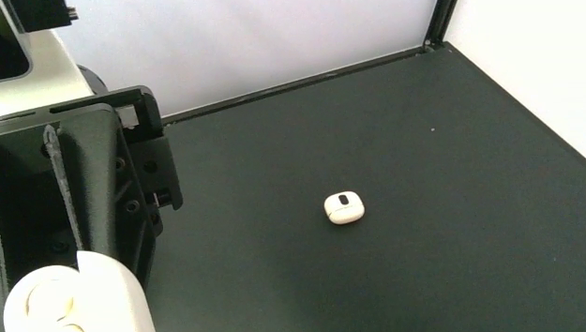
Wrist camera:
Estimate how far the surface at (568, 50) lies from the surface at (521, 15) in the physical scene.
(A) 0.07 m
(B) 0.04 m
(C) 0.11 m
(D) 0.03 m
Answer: C
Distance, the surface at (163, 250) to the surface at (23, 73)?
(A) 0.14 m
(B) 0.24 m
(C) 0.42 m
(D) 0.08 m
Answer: C
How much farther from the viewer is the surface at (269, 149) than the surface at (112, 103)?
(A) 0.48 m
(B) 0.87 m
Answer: A
